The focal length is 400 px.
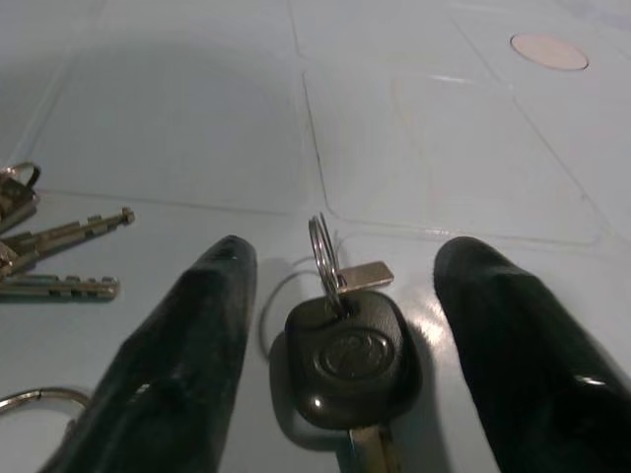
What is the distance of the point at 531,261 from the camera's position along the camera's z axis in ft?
0.47

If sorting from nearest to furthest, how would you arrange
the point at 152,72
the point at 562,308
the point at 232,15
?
the point at 562,308
the point at 152,72
the point at 232,15

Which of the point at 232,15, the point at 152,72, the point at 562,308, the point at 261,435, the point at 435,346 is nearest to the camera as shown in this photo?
the point at 562,308

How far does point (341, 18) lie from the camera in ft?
0.84

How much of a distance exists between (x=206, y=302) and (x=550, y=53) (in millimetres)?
291

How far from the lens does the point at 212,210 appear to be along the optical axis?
0.14m

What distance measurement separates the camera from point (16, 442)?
0.09m

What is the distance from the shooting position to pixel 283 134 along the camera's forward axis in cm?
17.2

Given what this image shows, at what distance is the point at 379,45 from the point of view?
0.781 feet

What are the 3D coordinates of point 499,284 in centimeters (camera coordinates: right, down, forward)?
(3.5, 1.0, 7.5)

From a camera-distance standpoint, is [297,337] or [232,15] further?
[232,15]

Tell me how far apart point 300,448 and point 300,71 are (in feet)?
0.58

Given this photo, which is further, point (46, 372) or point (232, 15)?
point (232, 15)

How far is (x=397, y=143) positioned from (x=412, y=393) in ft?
0.38

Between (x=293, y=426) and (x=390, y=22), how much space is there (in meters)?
0.25

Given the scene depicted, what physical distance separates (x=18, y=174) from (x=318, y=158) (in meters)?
0.11

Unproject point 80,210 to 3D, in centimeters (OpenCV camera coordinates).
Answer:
(-7.6, -0.6, 13.0)

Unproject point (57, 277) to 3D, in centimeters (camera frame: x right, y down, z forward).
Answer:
(-7.3, 1.4, 11.3)

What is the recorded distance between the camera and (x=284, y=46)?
0.22 meters

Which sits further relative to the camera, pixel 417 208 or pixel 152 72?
pixel 152 72

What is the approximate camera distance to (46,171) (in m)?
0.14

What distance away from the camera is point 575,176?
0.18 m

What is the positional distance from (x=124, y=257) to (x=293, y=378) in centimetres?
6.4
